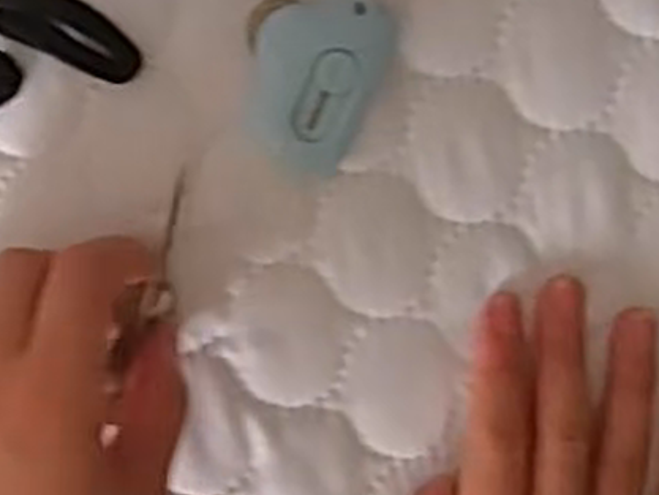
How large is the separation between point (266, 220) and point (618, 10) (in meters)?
0.120

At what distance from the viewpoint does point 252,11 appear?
364 millimetres

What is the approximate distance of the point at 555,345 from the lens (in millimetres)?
389

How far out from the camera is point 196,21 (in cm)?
36.2

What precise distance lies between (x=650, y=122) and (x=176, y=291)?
149 millimetres

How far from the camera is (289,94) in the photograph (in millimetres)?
359

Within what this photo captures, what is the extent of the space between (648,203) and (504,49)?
6.3 cm

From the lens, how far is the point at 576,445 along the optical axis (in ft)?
1.257

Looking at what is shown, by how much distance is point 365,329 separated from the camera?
1.260 ft

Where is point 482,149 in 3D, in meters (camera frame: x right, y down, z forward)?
(0.045, -0.029, 0.384)

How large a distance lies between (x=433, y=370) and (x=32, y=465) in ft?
0.451

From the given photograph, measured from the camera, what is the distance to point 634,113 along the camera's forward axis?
388 millimetres

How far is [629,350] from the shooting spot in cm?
39.5

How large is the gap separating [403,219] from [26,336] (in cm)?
12.2

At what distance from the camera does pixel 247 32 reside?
0.365 metres

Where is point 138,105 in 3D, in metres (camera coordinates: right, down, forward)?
(-0.056, -0.042, 0.363)

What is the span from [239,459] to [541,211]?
11.7cm

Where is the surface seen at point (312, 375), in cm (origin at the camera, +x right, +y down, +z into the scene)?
(-0.6, 3.8, 38.2)
